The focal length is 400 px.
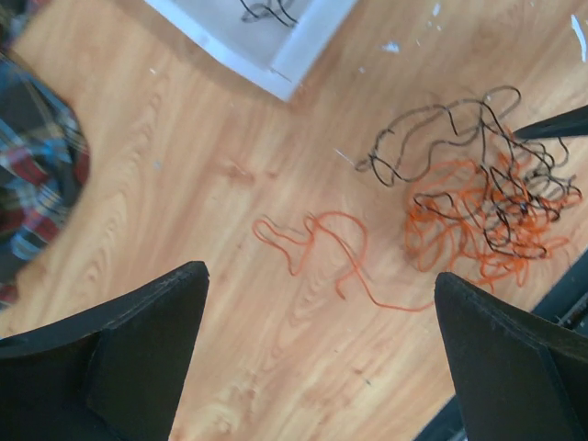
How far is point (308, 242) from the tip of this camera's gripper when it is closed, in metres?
0.216

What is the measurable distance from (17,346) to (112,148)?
0.351 m

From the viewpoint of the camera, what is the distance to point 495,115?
304 millimetres

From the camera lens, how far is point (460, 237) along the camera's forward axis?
332mm

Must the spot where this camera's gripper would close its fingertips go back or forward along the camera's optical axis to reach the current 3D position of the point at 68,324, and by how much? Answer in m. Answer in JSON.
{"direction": "back", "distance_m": 0.059}

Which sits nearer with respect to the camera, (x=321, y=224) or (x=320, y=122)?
(x=320, y=122)

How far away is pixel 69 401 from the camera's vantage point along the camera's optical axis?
0.236 ft

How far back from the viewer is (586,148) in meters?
0.294

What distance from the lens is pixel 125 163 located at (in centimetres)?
38.7

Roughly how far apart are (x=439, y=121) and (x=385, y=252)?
0.120 meters

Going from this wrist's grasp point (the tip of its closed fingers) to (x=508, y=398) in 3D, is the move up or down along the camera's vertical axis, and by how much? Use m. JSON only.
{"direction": "down", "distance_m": 0.020}

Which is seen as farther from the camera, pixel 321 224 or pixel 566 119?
pixel 321 224

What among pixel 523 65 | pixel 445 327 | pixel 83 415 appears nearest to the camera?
pixel 83 415

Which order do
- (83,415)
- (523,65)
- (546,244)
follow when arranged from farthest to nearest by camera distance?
(546,244) > (523,65) > (83,415)

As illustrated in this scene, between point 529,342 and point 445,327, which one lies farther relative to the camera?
point 445,327

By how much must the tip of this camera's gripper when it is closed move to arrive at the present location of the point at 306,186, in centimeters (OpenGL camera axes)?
(0.2, 5.1, -20.4)

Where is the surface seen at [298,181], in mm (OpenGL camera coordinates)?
(4, 35, -353)

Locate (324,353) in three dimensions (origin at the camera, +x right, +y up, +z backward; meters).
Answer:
(0.031, -0.131, -0.389)

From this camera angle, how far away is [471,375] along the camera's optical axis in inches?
4.17

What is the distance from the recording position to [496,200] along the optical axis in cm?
31.8

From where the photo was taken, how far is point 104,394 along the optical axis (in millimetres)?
83

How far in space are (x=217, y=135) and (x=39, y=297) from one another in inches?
10.99

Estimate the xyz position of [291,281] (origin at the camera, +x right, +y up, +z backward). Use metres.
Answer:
(-0.002, -0.058, -0.378)

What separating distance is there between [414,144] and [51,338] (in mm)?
298

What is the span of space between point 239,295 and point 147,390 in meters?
0.294

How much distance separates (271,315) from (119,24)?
0.973 feet

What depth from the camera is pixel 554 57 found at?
28.5 centimetres
